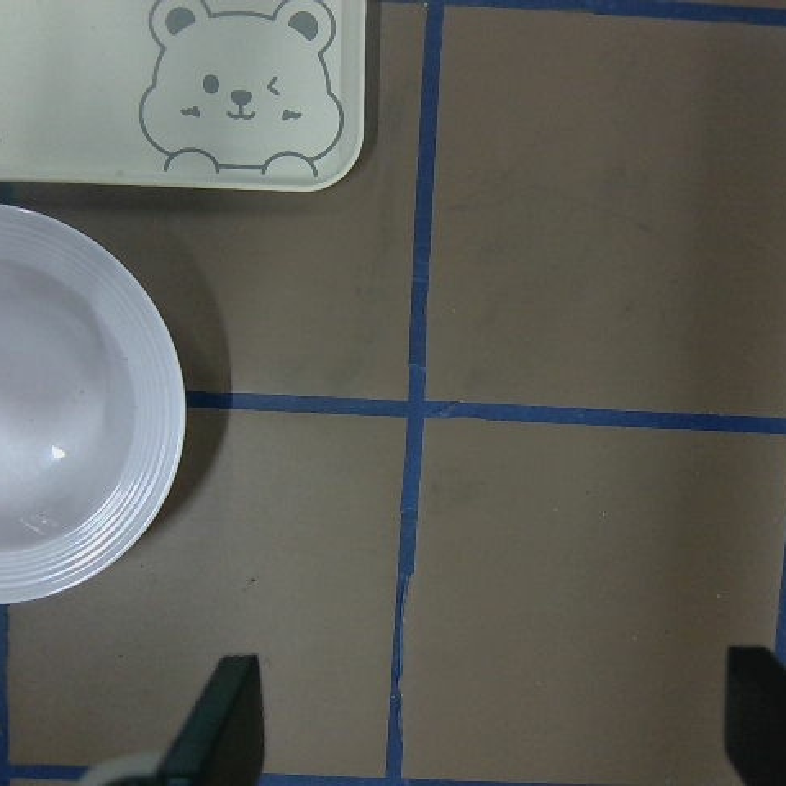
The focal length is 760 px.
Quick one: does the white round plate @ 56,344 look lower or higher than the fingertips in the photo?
higher

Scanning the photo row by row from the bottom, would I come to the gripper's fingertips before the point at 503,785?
no

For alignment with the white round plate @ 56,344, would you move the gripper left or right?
left

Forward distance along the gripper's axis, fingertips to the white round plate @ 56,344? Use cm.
29.0

